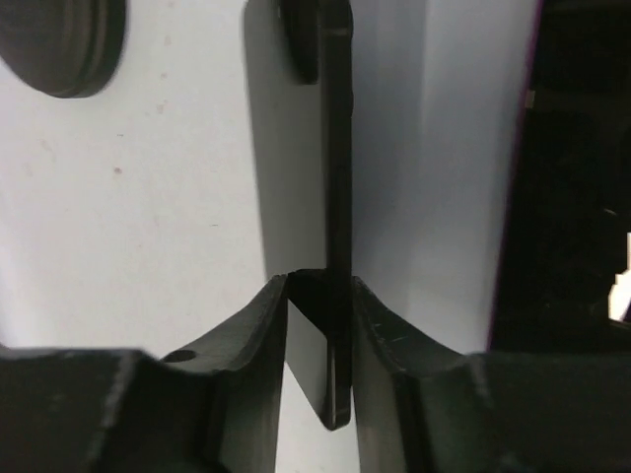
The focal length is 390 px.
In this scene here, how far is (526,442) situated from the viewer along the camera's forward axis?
30mm

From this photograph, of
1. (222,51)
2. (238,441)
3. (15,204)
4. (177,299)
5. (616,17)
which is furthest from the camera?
(15,204)

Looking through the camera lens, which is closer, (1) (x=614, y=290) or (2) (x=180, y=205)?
(1) (x=614, y=290)

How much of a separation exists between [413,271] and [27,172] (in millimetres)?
284

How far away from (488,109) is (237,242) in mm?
127

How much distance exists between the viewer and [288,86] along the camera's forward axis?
116 mm

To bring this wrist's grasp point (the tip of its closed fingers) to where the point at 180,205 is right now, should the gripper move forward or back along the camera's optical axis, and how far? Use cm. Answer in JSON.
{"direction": "forward", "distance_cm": 5.5}

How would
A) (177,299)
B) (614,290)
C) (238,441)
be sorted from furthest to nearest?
(177,299), (614,290), (238,441)

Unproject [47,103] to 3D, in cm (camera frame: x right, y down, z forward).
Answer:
(-16.6, -8.3, 23.2)

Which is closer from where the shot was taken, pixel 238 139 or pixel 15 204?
pixel 238 139

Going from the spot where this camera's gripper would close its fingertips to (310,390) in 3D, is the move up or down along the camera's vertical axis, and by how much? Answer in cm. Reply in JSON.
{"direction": "down", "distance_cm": 4.1}

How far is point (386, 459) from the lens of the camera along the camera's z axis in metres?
0.073

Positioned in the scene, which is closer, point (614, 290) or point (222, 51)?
point (614, 290)

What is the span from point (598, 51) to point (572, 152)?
0.98 inches

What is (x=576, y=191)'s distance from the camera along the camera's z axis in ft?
0.354

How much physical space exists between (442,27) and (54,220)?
0.289 metres

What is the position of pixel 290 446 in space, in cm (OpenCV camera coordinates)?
(-1.8, 12.7, 23.4)

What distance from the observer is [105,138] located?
0.708 feet

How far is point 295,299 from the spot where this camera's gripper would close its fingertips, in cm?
1.1

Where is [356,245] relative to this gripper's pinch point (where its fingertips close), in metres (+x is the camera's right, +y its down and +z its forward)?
(0.016, -0.014, 0.009)

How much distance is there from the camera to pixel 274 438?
10.2cm

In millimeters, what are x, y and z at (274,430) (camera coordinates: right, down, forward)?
(-12, 50, 101)

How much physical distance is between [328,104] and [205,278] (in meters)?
0.148

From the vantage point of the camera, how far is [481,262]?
13.6 cm

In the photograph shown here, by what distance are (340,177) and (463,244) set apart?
5.9cm

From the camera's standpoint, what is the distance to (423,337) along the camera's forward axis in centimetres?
8.8

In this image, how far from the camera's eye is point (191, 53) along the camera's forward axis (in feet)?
0.543
